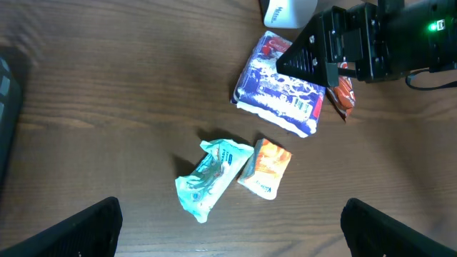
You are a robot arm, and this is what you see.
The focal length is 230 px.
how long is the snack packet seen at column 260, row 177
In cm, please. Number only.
7.3
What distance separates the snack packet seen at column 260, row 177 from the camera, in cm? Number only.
31.8
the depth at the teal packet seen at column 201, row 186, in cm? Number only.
29.5
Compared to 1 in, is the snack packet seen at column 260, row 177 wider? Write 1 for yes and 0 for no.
1
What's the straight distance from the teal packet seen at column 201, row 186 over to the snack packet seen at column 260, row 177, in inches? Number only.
3.3
